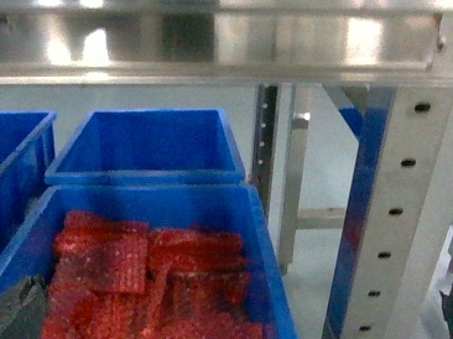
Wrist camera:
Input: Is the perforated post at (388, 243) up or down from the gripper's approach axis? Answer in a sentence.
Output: In the gripper's frame, pointing straight at the perforated post at (388, 243) requires the gripper to move down.
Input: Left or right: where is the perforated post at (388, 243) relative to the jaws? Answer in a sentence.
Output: To reach the perforated post at (388, 243), the hand has to go right.
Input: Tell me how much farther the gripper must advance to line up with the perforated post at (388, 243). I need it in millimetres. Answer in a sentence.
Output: In the pointing direction, the distance still to close between the jaws and the perforated post at (388, 243) is 282 mm.
